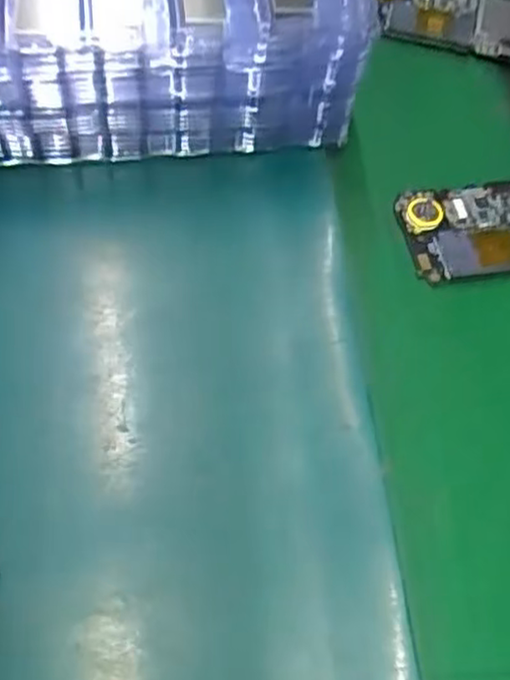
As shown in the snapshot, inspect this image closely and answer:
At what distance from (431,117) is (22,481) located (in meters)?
0.379

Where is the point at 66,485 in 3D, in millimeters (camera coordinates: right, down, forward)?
(-91, 71, 295)

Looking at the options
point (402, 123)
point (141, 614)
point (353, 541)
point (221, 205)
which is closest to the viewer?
point (141, 614)

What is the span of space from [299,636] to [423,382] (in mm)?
153

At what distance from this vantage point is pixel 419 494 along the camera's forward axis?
0.328 meters

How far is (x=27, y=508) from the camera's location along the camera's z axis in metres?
0.284

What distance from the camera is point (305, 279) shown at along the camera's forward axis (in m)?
0.372

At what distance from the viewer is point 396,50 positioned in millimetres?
503

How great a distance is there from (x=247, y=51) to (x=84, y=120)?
93 millimetres

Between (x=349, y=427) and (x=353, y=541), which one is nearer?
(x=353, y=541)

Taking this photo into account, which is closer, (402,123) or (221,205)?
(221,205)

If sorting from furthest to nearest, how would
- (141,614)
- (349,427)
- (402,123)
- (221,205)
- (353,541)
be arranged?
1. (402,123)
2. (221,205)
3. (349,427)
4. (353,541)
5. (141,614)

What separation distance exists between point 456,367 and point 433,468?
6.0 centimetres

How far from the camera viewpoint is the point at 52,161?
405 millimetres

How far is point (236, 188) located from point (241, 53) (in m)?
0.072

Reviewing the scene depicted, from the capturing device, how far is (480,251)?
41.4cm

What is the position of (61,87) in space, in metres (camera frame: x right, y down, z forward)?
(-0.103, -0.125, 0.364)

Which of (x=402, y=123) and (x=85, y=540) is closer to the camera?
(x=85, y=540)

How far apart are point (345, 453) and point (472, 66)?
308 millimetres

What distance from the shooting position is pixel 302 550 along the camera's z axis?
0.954 feet

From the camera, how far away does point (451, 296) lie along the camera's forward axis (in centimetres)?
40.0

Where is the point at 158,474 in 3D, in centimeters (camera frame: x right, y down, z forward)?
(-4.7, 6.7, 30.7)

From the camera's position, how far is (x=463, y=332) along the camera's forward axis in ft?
1.266
